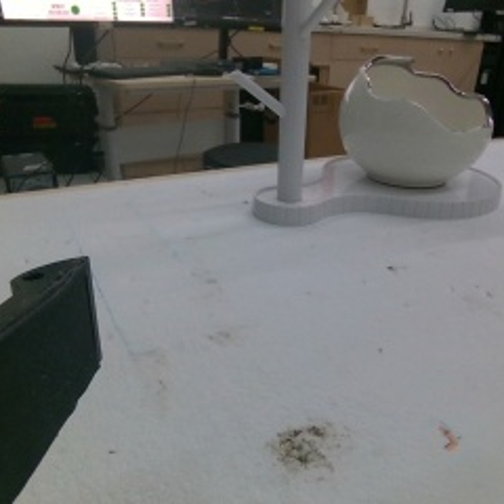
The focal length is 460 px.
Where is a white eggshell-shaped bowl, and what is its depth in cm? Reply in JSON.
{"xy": [414, 124], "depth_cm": 36.1}
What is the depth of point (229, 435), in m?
0.168
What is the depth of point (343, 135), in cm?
41.1
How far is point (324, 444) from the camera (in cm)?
16.6
